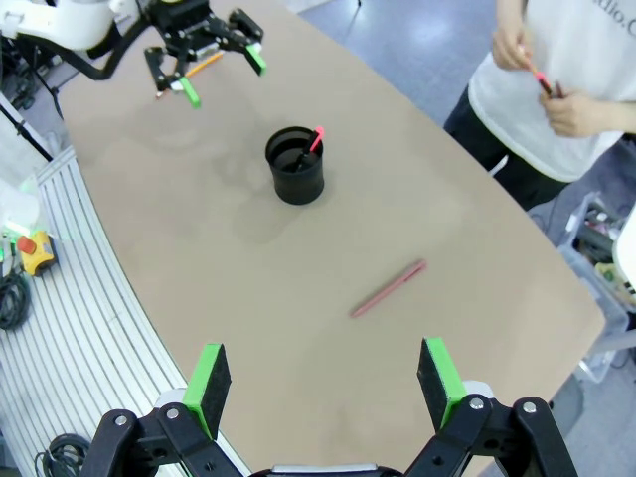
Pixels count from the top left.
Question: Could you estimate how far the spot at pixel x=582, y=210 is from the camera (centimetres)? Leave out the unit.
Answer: 131.2

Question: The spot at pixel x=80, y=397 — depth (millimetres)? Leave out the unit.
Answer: 602

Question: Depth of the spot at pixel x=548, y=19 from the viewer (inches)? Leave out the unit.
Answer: 17.1

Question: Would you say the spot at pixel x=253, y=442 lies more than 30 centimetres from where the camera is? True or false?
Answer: True.

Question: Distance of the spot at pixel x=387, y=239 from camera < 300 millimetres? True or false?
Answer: False.

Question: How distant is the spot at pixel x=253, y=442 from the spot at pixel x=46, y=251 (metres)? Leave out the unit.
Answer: 0.629

